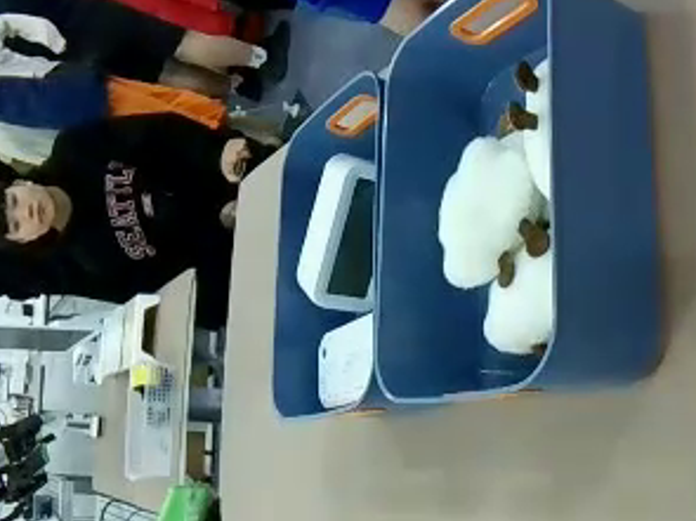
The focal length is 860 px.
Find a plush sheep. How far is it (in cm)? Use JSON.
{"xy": [489, 201], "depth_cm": 53.5}
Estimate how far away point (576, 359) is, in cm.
45.4
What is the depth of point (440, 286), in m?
0.638
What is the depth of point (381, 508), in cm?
76.5
